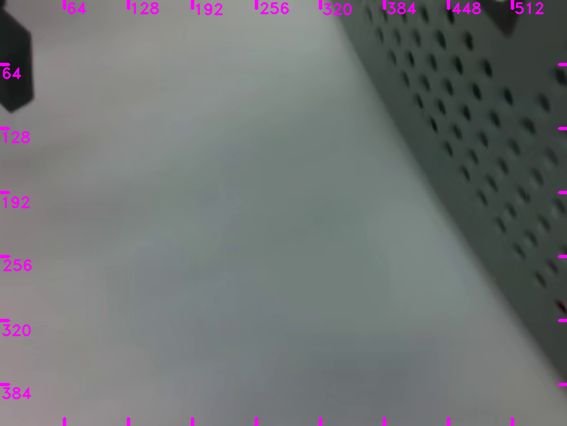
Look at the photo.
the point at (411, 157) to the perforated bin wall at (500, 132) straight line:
73 mm.
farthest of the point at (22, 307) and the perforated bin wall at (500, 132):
The point at (22, 307).
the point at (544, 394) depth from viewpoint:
223 mm.
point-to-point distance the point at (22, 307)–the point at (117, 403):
51 mm.
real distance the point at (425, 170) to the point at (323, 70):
67 mm.
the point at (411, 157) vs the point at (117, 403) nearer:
The point at (117, 403).
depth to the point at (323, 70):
284 mm.
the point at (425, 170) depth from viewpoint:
253 mm.
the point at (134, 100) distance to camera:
277 mm.
